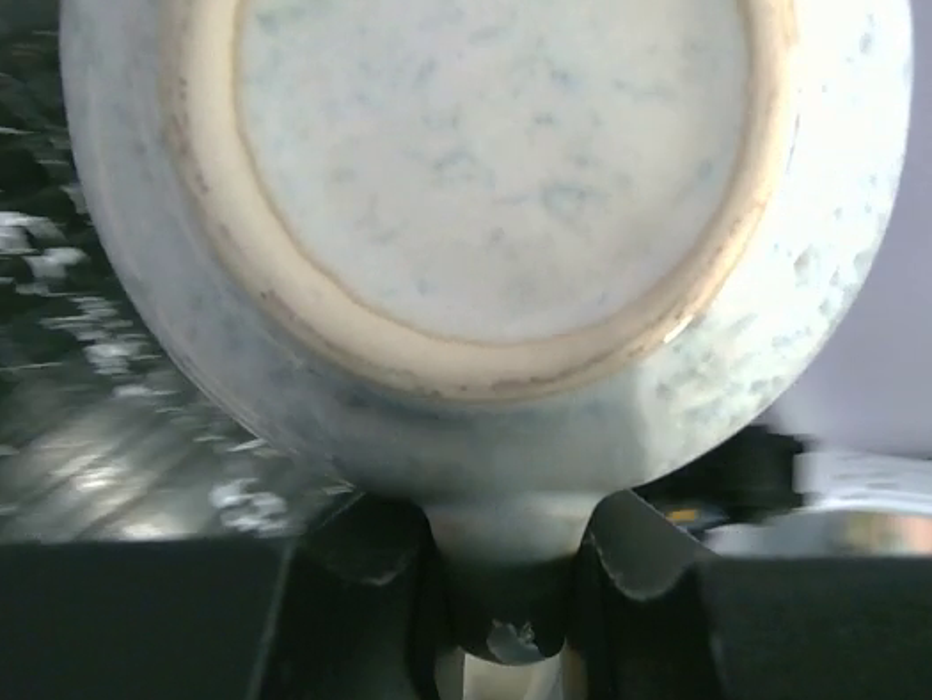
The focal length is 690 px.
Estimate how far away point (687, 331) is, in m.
0.07
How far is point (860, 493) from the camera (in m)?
0.60
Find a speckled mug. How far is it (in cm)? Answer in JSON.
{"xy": [494, 201], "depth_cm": 6.5}
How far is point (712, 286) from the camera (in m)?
0.07
